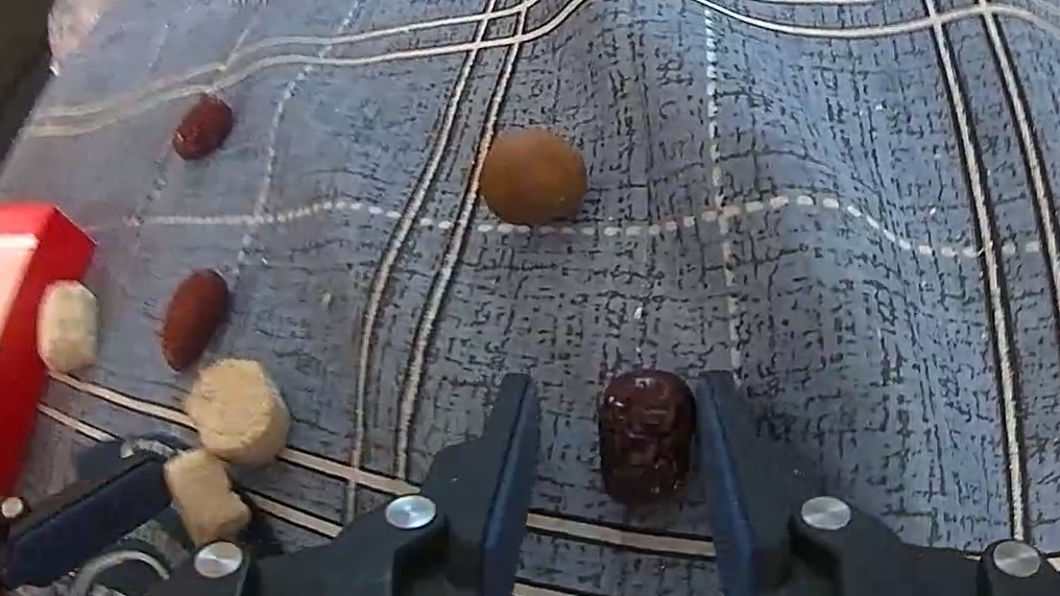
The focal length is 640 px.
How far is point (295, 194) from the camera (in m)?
0.187
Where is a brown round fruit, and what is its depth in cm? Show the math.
Pixel: (529, 173)
Endpoints: (480, 176), (585, 176)
Apparent size = 585 - 480 = 105 px
Actual size ≈ 2.5 cm
Distance from the camera = focal length * actual size / apparent size = 640 * 2.5 / 105 = 15.2 cm
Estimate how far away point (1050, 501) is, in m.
0.097
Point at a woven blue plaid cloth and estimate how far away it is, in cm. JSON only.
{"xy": [1057, 207], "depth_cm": 12.6}
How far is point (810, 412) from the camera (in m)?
0.111
